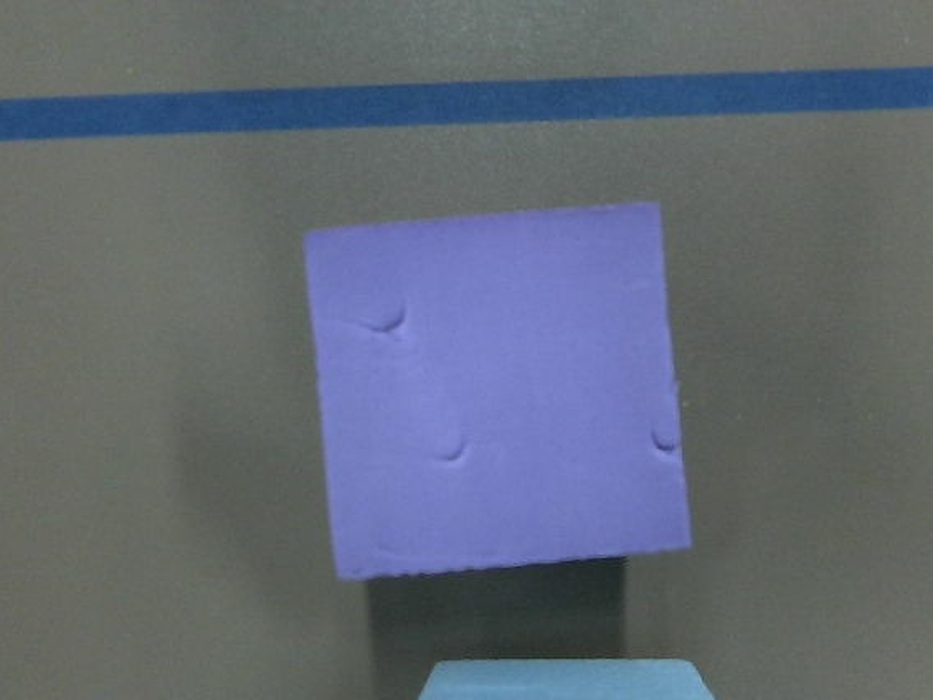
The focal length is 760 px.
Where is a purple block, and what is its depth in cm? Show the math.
Pixel: (497, 383)
Edge pixels: (323, 406), (673, 374)
Apparent size = sqrt((673 - 323)^2 + (406 - 374)^2) = 351 px
Real size: about 6.0 cm
Depth = focal length * real size / apparent size = 760 * 6.0 / 351 = 13.0 cm
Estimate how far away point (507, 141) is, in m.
0.19
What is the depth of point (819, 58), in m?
0.19
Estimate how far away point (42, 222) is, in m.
0.19
